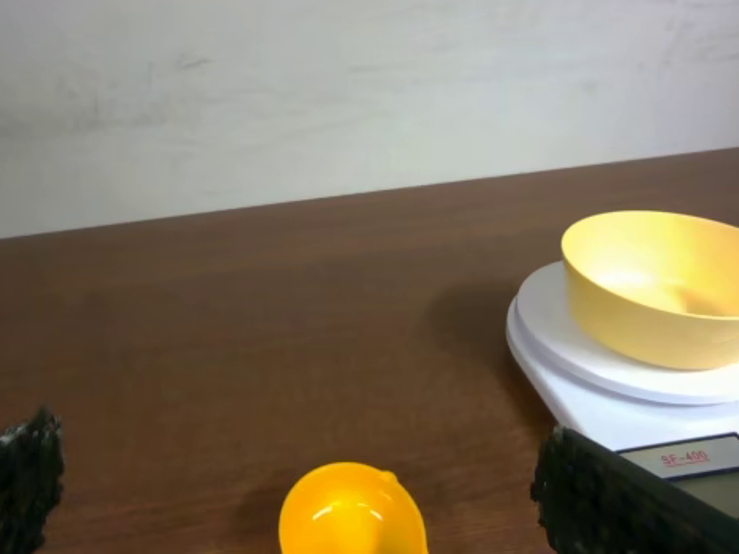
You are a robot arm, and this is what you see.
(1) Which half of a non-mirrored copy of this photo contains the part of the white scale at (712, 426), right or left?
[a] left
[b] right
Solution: [b]
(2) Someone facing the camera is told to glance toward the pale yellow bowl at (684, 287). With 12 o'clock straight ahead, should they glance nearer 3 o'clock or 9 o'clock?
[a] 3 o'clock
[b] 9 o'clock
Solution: [b]
